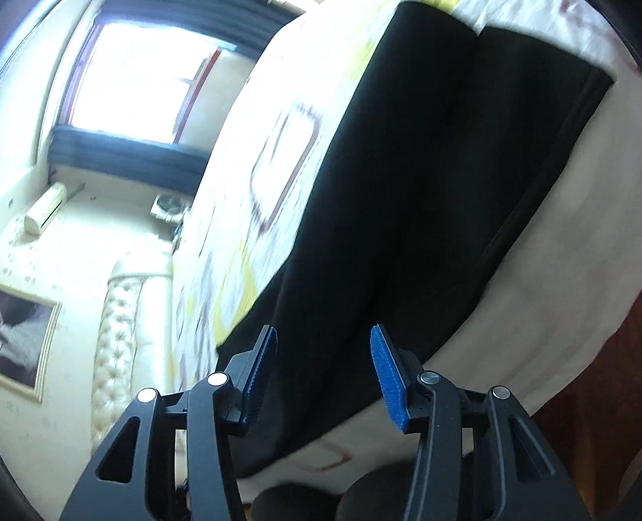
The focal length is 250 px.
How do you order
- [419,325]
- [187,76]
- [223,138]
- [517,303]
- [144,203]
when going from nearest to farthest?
[517,303] < [419,325] < [223,138] < [187,76] < [144,203]

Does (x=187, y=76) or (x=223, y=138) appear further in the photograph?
(x=187, y=76)

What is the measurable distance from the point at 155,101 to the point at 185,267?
8.729ft

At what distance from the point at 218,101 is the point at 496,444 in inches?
136.34

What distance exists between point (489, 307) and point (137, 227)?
3.164 meters

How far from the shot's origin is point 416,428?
0.192ft

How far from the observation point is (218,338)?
517 millimetres

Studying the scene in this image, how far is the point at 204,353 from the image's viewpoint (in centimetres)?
62.7

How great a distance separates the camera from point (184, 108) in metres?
2.377

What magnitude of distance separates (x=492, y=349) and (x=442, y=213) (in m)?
0.095

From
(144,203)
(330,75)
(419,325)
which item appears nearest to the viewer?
(419,325)

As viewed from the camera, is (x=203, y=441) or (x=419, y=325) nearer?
(x=203, y=441)

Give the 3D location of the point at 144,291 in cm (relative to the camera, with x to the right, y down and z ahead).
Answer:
(-129.4, 21.6, 148.2)

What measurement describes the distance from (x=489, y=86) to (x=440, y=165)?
3.40 inches

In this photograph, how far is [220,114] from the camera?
8.515 ft

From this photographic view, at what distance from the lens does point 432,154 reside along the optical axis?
0.162 meters

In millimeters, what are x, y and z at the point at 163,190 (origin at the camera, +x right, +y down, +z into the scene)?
(-2067, -928, 2710)

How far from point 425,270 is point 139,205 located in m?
3.537

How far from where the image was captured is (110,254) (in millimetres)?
1818

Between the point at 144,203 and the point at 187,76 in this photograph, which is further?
the point at 144,203

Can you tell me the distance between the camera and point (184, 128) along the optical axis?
2.513m

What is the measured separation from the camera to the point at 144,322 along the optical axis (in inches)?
51.27

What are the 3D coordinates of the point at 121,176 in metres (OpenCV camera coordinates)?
(-2.558, -1.094, 2.287)
